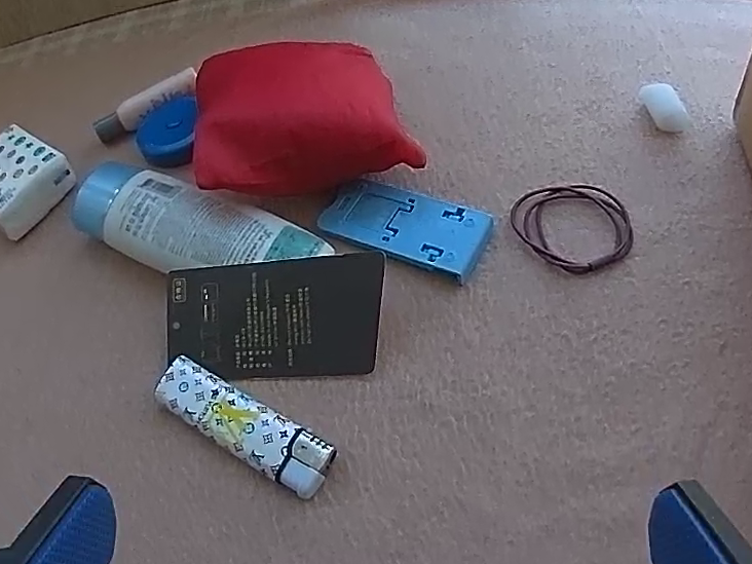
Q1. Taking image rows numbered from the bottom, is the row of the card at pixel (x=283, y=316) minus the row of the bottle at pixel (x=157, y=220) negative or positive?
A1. negative

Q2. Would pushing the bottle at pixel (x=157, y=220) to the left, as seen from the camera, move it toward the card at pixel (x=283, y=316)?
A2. no

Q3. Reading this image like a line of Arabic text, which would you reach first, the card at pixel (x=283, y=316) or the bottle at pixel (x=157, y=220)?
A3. the card

